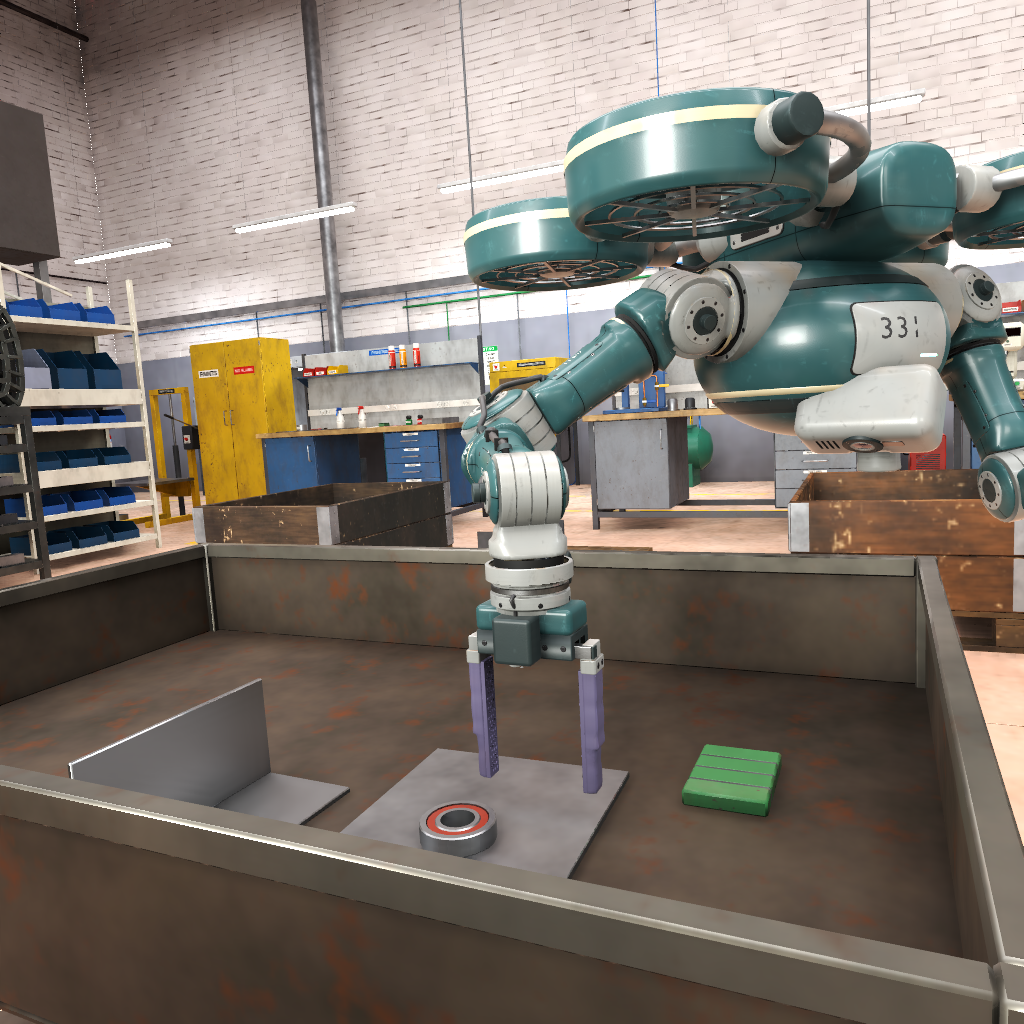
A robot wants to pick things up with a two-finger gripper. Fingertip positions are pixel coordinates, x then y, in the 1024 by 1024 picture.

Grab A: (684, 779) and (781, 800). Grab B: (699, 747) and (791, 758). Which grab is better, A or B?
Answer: A

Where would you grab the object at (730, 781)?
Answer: [[683, 775], [787, 789]]

